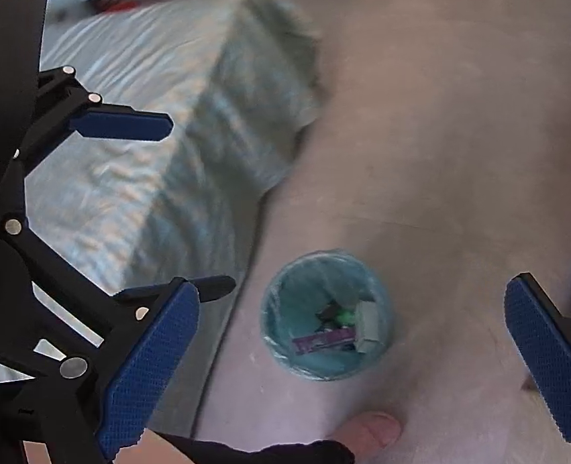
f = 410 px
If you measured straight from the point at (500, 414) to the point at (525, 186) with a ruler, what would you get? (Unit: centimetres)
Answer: 57.6 cm.
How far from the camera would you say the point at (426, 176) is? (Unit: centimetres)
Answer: 103.0 cm.
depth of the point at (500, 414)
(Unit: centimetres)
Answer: 77.1 cm.
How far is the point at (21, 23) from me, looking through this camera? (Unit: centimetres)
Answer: 8.4 cm.
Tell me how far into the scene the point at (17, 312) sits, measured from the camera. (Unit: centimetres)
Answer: 11.8 cm.
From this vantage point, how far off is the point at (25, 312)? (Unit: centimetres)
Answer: 12.0 cm.
